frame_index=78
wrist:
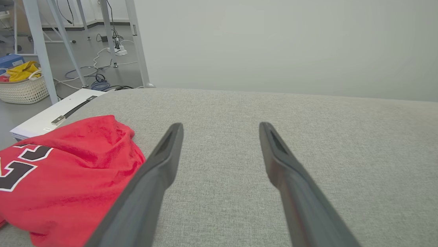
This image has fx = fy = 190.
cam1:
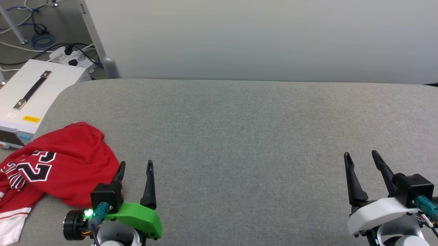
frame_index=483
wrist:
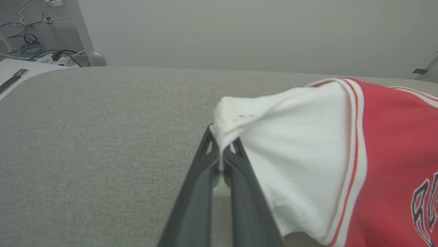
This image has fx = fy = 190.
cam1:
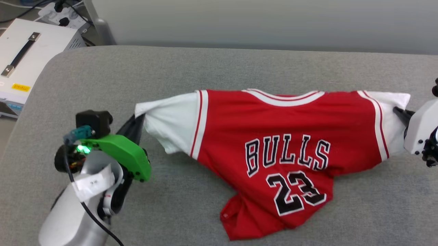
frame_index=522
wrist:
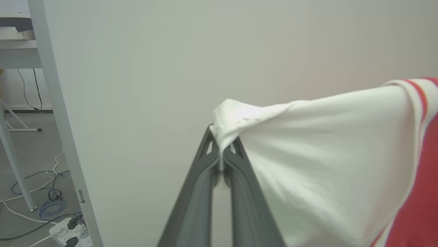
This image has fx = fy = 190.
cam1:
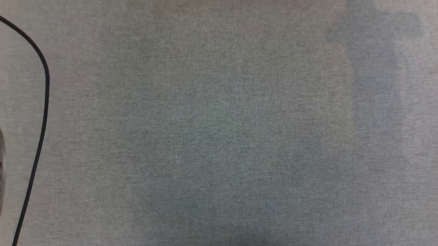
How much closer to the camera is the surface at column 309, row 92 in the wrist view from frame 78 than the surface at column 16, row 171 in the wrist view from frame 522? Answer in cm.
13.0 cm
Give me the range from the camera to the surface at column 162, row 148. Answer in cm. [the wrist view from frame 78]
8.6 cm
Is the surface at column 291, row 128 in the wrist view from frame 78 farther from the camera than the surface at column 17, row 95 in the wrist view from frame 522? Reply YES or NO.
NO
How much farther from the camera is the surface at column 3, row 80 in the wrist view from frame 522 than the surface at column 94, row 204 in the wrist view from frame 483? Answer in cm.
167.5 cm
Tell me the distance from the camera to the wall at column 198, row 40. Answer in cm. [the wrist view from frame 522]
27.8 cm
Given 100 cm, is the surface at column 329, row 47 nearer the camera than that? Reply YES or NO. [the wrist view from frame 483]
YES
